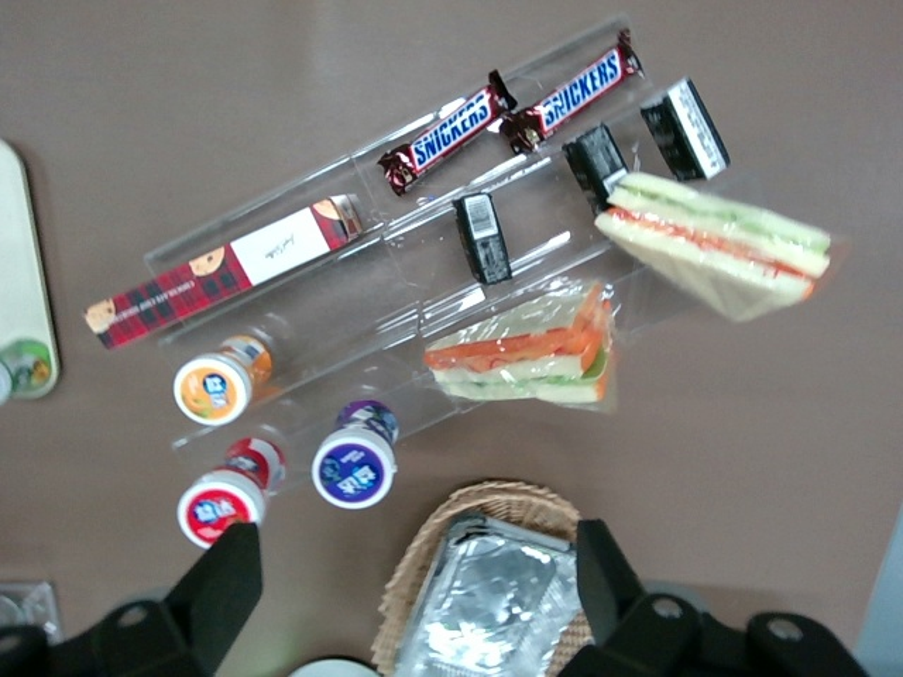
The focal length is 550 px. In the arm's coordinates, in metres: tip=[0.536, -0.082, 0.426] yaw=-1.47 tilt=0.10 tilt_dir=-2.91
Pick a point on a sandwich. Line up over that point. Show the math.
Sandwich: at (748, 260)
Spot straight below the gripper: (444, 298)
Gap right in the picture ≈ 0.198 m
Gap up in the picture ≈ 0.054 m
Picture right, in the arm's axes = (cos(yaw), sin(yaw)) = (cos(-1.47), sin(-1.47)) = (0.101, -0.995)
Picture up, in the arm's axes = (-sin(yaw), cos(yaw)) = (0.995, 0.101)
Move = gap right · picture right + gap up · picture up = 0.198 · (0.101, -0.995) + 0.054 · (0.995, 0.101) = (0.074, -0.192) m
New position = tip + move = (0.536, -0.082) + (0.074, -0.192) = (0.610, -0.274) m
Distance to move = √(0.074² + (-0.192)²) = 0.206 m
Already lined up (within 0.02 m)? 0.206 ≥ 0.02, so no
